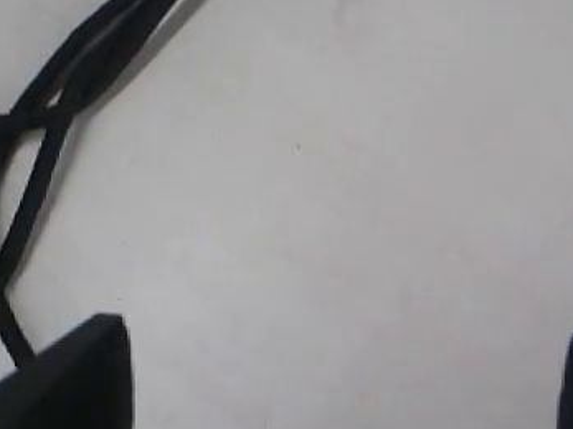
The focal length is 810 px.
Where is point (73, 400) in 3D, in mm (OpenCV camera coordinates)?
(-25, 22, 99)

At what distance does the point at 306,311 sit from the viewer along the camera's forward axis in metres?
0.280

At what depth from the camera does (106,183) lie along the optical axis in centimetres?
28.9

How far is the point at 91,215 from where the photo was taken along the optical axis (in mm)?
285

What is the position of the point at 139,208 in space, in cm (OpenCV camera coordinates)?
(-5.1, -0.2, 28.7)

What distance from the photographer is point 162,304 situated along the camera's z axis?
0.908 ft

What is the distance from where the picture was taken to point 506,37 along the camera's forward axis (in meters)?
0.325

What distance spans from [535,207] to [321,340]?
0.316 feet

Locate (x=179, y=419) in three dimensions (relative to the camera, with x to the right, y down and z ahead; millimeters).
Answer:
(-34, 65, 265)

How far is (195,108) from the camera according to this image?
0.302 meters

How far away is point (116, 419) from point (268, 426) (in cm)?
15.7

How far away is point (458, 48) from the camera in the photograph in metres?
0.321

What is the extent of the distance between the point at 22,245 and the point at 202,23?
0.107 meters

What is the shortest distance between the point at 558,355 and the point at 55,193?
0.602ft

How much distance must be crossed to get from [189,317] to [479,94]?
0.141 m

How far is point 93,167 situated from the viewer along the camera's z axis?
0.954ft

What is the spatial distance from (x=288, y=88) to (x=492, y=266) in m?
0.101

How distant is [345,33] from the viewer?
319 millimetres
